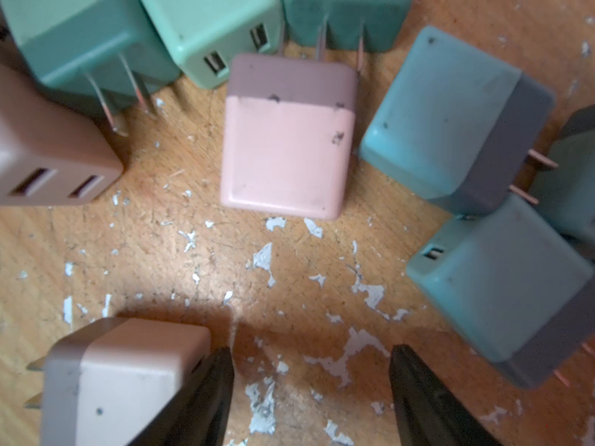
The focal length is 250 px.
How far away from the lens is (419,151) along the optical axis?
0.073 m

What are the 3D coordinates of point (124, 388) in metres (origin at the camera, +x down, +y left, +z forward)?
(0.049, 0.055, 0.084)

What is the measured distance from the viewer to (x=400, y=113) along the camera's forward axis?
73mm

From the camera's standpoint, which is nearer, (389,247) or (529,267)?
(529,267)

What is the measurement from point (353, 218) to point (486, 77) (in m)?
0.060

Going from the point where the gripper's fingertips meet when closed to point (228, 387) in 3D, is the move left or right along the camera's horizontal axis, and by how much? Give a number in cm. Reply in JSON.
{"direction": "left", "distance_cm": 3.0}

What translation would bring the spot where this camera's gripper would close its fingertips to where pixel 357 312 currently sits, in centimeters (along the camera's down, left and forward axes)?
(-1.4, -1.9, 0.6)

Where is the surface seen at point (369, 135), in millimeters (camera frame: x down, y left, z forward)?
(-25, -23, 76)

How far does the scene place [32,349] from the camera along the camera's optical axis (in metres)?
0.116

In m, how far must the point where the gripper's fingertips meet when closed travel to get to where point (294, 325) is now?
0.014

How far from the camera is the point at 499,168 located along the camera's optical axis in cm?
7.1

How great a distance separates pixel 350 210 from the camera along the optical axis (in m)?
0.101

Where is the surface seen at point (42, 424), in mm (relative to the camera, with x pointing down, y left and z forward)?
(60, 81, 86)

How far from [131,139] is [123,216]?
3.0 centimetres

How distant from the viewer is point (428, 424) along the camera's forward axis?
0.065m

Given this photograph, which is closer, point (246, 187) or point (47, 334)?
point (246, 187)

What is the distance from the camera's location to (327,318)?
0.104 m

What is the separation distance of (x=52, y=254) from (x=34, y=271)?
0.011m

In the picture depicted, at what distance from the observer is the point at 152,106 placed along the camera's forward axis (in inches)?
4.16

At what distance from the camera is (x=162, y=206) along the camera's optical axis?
108 mm

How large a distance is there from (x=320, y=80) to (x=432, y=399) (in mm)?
90

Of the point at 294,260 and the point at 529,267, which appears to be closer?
the point at 529,267

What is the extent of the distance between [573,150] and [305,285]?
4.11 inches

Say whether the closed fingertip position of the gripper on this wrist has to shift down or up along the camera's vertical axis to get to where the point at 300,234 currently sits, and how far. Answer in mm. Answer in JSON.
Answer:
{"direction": "up", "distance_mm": 44}

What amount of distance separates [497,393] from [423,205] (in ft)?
0.257
